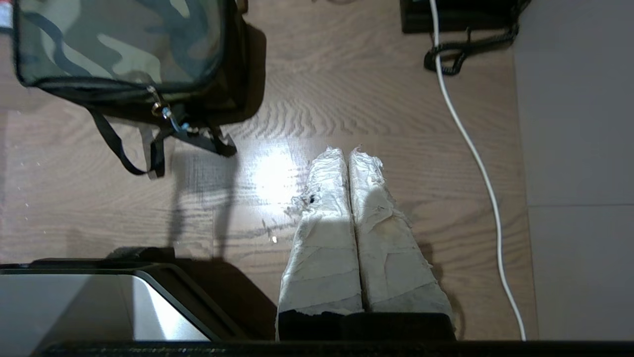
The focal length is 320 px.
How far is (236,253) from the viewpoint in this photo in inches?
24.23

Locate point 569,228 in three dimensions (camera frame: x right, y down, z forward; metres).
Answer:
(0.393, 0.076, 0.498)

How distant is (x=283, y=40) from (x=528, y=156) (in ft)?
1.730

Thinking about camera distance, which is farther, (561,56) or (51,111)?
(51,111)

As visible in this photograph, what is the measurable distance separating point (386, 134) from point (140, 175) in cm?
49.6

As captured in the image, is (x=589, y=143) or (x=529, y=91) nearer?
(x=589, y=143)

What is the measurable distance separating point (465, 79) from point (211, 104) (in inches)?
19.25

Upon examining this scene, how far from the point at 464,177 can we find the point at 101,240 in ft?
2.367

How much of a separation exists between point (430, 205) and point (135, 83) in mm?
542

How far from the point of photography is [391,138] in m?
0.626

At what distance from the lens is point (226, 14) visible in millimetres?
485

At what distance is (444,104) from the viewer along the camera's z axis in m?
0.628

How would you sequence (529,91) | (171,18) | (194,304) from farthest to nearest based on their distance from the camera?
(529,91)
(171,18)
(194,304)

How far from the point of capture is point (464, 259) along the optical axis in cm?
59.8

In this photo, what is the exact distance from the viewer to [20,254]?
63.1cm

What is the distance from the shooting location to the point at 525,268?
1.953 feet

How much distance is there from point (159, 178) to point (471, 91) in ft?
2.108

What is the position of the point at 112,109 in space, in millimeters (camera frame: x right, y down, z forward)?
(-342, -115, 524)

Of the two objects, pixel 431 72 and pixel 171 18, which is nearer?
pixel 171 18

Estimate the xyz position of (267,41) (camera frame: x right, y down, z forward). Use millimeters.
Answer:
(-107, -283, 653)

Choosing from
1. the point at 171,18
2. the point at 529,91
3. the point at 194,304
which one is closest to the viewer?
the point at 194,304

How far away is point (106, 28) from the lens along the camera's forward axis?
1.561 feet

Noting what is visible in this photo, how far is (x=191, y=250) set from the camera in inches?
24.35
